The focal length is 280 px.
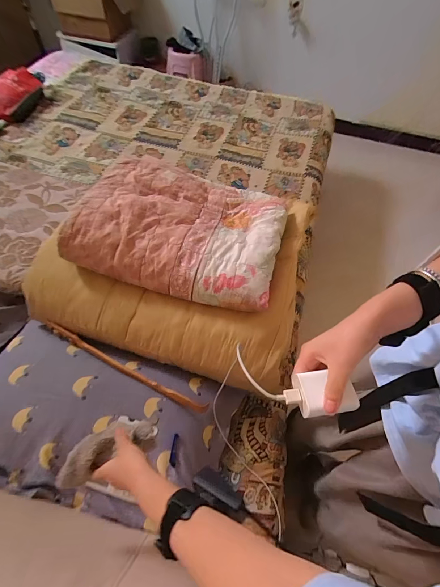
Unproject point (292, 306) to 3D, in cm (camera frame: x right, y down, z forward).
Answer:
(19.4, 3.5, 75.5)

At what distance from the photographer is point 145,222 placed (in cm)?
68.4

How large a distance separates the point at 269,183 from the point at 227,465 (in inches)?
44.85

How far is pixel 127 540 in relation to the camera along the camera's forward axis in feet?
1.703

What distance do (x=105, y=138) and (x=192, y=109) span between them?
0.560 meters

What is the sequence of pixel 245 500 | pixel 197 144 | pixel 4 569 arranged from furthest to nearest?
pixel 197 144 → pixel 245 500 → pixel 4 569

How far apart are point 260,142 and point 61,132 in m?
1.018

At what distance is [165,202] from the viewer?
29.19 inches

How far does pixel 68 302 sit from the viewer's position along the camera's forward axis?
701 mm

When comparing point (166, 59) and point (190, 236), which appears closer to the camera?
point (190, 236)

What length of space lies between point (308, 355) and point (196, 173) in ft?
3.947

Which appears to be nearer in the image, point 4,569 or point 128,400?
point 4,569

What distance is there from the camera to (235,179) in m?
1.328

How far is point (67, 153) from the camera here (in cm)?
133.8

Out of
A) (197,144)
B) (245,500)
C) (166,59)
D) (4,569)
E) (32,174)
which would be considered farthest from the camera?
(166,59)

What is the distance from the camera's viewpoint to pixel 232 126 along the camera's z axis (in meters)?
1.574

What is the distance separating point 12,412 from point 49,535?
265 millimetres

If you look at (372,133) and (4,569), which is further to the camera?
(372,133)

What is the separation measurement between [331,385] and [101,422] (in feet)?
1.657

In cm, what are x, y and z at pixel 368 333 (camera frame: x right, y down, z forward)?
(16.3, 4.4, 31.1)

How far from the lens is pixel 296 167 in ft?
4.541

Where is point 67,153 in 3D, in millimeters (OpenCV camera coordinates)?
(-719, -659, 1333)

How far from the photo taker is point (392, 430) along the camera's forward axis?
0.430 meters
